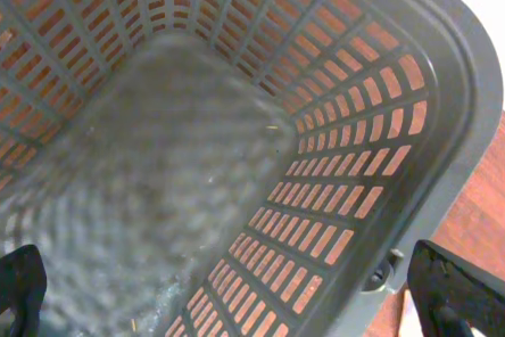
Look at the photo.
Q1. Looking at this frame, should the TCP go left to align with the basket @ (433, 155)? Format: JSON
A1. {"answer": false}

Q2. From the camera, how far is the basket @ (433, 155)? I need it in inches. Format: JSON
A2. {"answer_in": 8.9}

